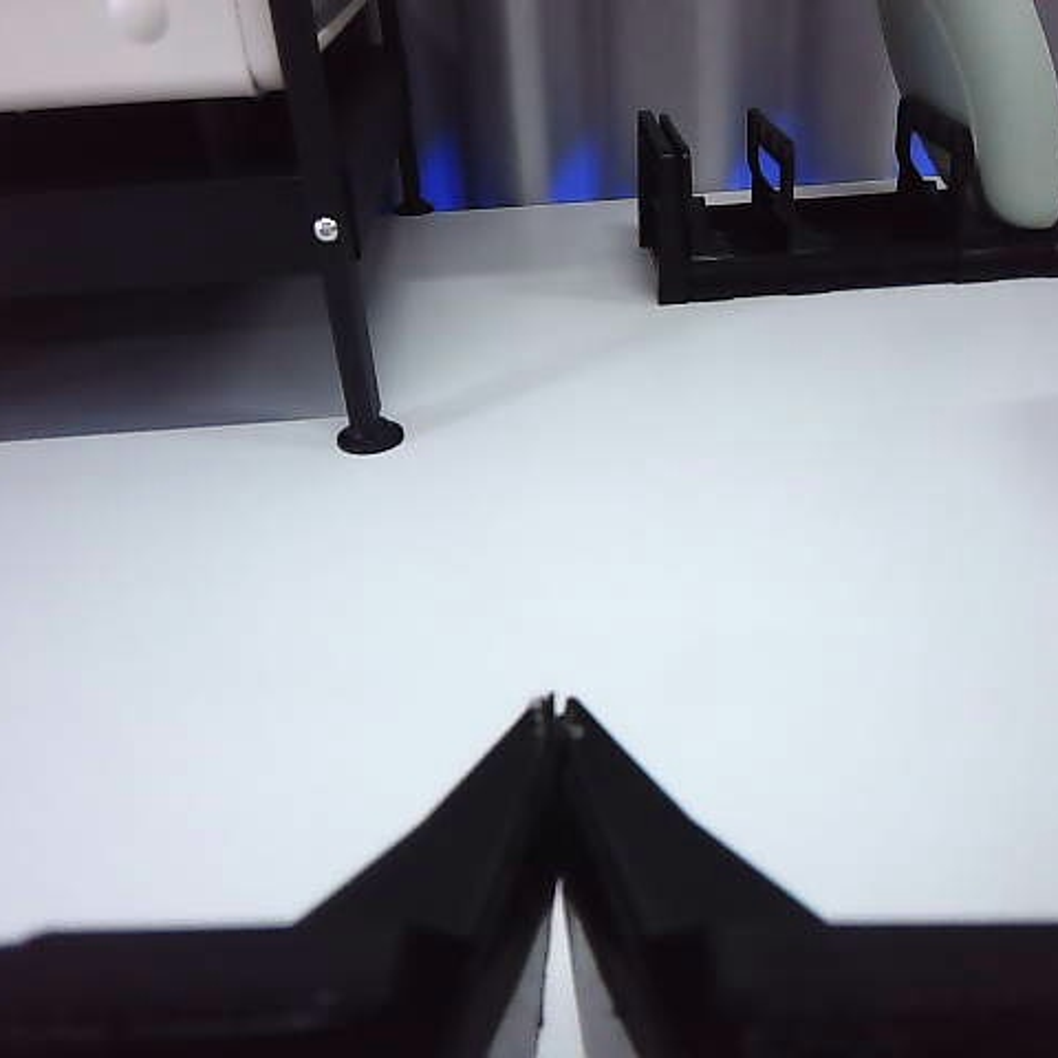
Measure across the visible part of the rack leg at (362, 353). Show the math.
Real size: about 8.2 cm
Edge pixels: (355, 262), (371, 453)
Size in pixels = sqrt((371 - 355)^2 + (453 - 262)^2) = 192 px
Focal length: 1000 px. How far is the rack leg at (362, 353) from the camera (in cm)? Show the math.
Depth = focal length * real size / size in pixels = 1000 * 8.2 / 192 = 42.7 cm
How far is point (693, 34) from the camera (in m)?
0.688
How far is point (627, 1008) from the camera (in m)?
0.080
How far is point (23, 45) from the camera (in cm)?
34.3
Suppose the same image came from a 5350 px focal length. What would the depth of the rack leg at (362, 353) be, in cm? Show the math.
Depth = focal length * real size / size in pixels = 5350 * 8.2 / 192 = 228.5 cm
